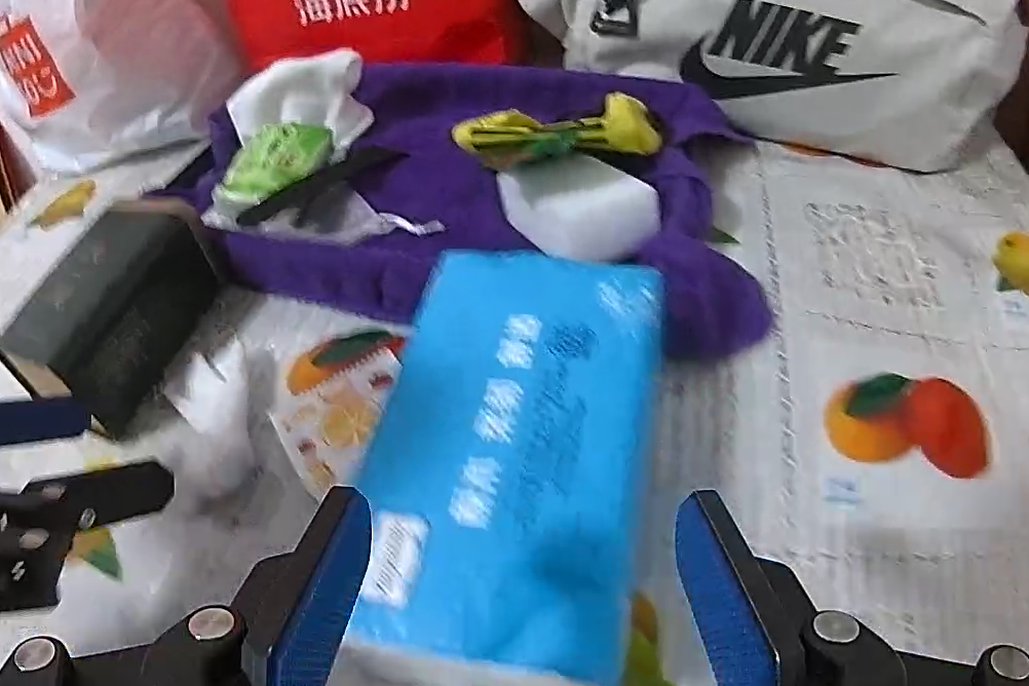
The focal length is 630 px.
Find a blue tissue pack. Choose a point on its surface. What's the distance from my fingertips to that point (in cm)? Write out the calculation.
Where the fingertips would meet: pixel (529, 511), depth ≈ 12.9 cm
Blue tissue pack: pixel (501, 477), depth ≈ 17.8 cm
Ahead = object depth − fingertip depth = 17.8 − 12.9 = 4.9 cm
Right of the fingertips ≈ -0.7 cm
Down from the fingertips ≈ 0.3 cm
Straight-line distance = √(ahead² + right² + down²) = √(4.9² + (-0.7)² + 0.3²) = 5.0 cm
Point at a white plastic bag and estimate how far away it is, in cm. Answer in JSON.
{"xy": [113, 65], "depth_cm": 39.0}
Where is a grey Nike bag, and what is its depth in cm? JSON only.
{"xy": [838, 23], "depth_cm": 31.8}
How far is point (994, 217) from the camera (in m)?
0.328
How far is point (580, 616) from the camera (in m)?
0.151
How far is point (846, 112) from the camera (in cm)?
35.1
